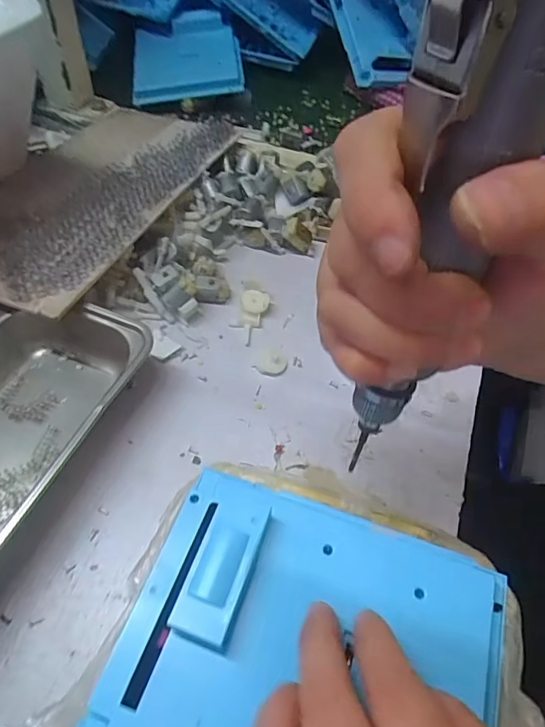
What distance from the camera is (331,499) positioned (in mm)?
268

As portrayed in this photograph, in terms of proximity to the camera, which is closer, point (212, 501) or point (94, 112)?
point (212, 501)

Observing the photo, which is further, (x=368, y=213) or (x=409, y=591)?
(x=409, y=591)

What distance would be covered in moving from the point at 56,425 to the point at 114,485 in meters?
0.060

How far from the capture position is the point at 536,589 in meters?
0.323

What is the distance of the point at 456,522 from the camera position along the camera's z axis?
0.988 ft

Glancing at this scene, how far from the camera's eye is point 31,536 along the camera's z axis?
284 millimetres

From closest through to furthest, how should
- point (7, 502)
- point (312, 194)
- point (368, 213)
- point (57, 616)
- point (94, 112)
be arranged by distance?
point (368, 213)
point (57, 616)
point (7, 502)
point (312, 194)
point (94, 112)

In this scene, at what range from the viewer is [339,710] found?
159 millimetres

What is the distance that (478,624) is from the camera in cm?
22.0

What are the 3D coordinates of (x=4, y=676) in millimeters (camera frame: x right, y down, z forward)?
(-133, 156, 246)

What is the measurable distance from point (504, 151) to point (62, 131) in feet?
1.783

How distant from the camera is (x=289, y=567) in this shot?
0.228m

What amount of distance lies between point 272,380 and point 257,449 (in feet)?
0.182

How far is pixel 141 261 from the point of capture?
0.404 m

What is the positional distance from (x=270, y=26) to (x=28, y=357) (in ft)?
1.735

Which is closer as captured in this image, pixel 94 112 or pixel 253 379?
pixel 253 379

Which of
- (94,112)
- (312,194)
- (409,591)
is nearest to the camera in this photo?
(409,591)

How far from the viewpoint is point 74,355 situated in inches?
14.17

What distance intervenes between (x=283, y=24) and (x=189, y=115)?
0.188m

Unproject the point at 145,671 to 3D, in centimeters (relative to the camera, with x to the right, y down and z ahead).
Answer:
(-5.3, 12.7, 20.4)

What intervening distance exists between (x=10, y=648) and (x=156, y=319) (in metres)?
0.231

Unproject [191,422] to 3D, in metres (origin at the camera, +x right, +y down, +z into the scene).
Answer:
(-0.056, 0.040, 0.337)
